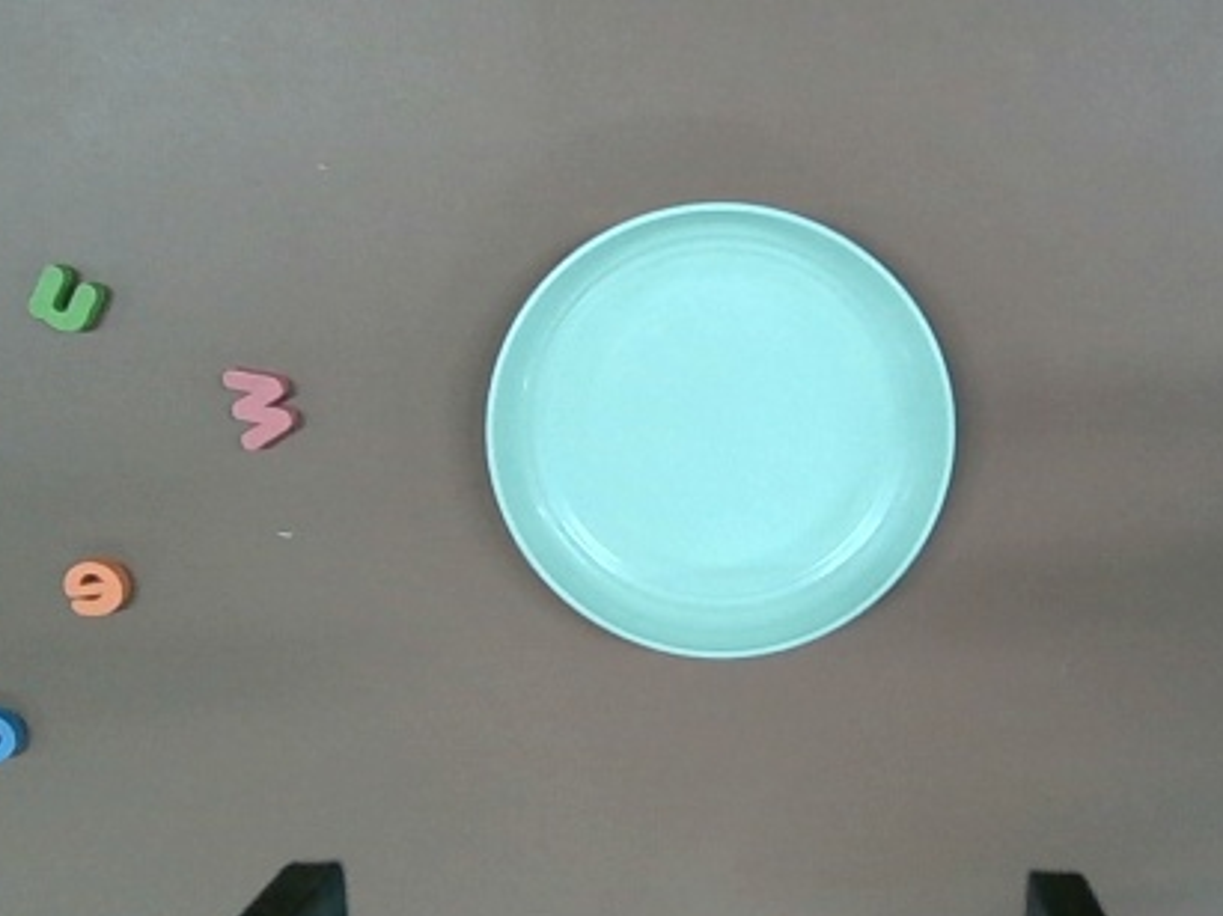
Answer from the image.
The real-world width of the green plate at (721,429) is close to 0.201m.
